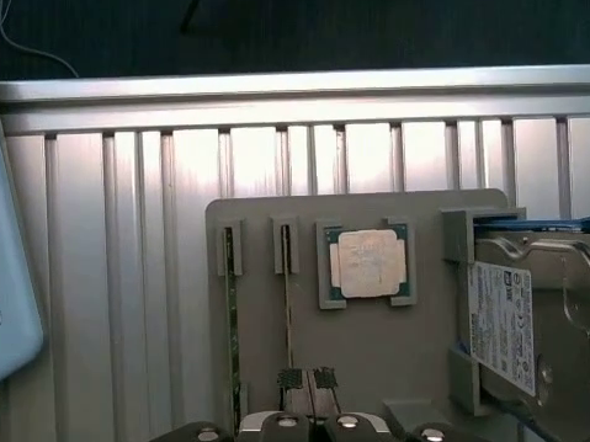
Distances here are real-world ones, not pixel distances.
Next, the distance between the point at x=397, y=299 and the point at x=405, y=63. Round it. About 98 cm, straight-line.
Work out which of the point at x=333, y=197 and the point at x=437, y=10 is closer to the camera. The point at x=333, y=197 is nearer.
What depth would a depth sensor at the camera report for the point at x=405, y=63? Round it. Estimated at 118 cm.
Find the depth of the point at x=206, y=76. Round it. Approximately 33 cm.
Is the point at x=329, y=217 more than 25 cm from where the picture was taken? Reply YES or NO. YES
Give me the direct distance from the point at x=333, y=197 to the point at x=206, y=76. Round it. Straight line: 12 cm.
Find the distance between the point at x=397, y=299 and the camera. Round it. 32 cm, roughly.
